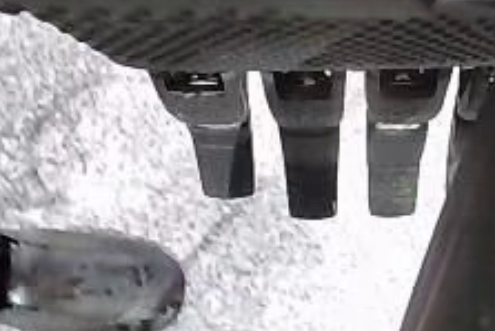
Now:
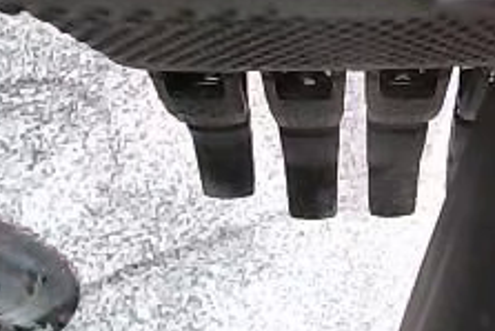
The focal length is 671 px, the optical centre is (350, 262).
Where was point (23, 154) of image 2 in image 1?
[72, 162]
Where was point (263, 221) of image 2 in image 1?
hidden
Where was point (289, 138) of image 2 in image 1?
on the gripper
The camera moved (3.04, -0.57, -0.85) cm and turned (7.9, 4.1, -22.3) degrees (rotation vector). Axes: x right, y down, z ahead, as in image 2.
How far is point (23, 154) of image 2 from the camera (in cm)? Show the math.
Match in image 1: (72, 162)
Lens distortion: small
Without the rotation = (72, 162) rotated by (-7.9, -4.1, 22.3) degrees = (64, 144)
Parallax in x = 64 − 23 = 41 px
Pixels from centre = 64 − 350 = -286 px
Depth = (focal length × move right − pixels from centre × move ahead) ÷ parallax = (671 × 3.04 − (-286) × (-0.85)) ÷ 41 = (2039.84 − 243.1) ÷ 41 = 1796.74 ÷ 41 = 43.8 cm
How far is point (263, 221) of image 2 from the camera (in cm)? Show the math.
Match in image 1: hidden, so can't triangulate
Depth by eye ≈ 50.0 cm
